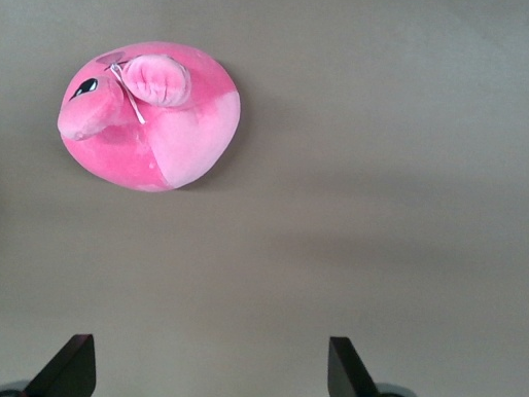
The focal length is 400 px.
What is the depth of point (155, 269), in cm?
55.8
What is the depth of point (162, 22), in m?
0.461
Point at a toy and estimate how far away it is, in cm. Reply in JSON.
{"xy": [149, 113], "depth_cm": 34.9}
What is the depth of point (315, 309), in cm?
58.1
